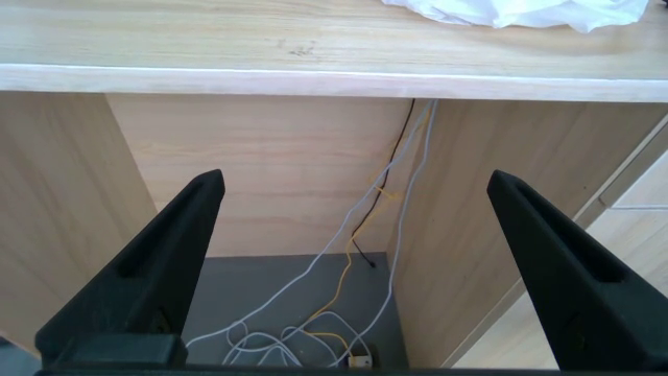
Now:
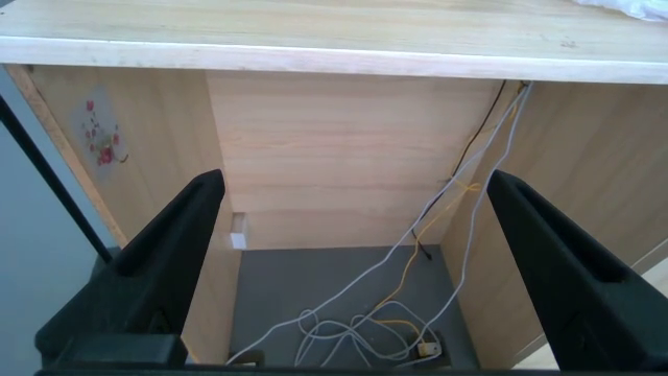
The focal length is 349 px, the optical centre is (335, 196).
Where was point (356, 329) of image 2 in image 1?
[285, 342]
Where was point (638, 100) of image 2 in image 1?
[516, 107]
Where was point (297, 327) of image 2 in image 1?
[225, 339]
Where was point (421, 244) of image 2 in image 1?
[361, 252]
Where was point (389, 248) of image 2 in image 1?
[333, 256]
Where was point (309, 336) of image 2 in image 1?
[235, 349]
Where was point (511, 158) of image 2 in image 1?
[429, 165]
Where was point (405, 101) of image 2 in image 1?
[316, 106]
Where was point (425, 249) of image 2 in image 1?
[367, 256]
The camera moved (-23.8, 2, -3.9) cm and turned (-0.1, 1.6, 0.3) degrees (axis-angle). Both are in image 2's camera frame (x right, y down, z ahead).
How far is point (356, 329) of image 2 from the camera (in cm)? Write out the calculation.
In image 1: (285, 342)
Lens distortion: small
Without the rotation = (285, 342) rotated by (0.1, -1.6, -0.3) degrees = (276, 342)
Parallax in x = 276 - 356 = -80 px
Pixels from centre = 276 - 335 = -59 px
Depth = (focal length × move right - pixels from centre × move ahead) / parallax = (349 × (-23.8) - (-59) × (-3.9)) / (-80) = (-8306.2 - 230.1) / (-80) = -8536.3 / (-80) = 106.7 cm
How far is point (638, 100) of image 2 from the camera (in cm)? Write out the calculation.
In image 1: (516, 107)
Lens distortion: small
Without the rotation = (516, 107) rotated by (0.1, -1.6, -0.3) degrees = (503, 107)
Parallax in x = 503 - 638 = -135 px
Pixels from centre = 503 - 335 = 168 px
Depth = (focal length × move right - pixels from centre × move ahead) / parallax = (349 × (-23.8) - 168 × (-3.9)) / (-135) = (-8306.2 - (-655.2)) / (-135) = -7651 / (-135) = 56.7 cm
